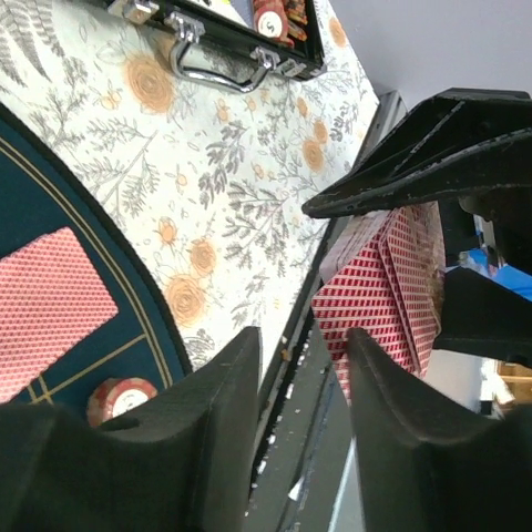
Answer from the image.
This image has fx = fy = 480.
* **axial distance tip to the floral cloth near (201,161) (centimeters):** 25.0
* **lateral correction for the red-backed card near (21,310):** left
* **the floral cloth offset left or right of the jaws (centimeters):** left by 9.3
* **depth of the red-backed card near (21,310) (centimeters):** 26.5
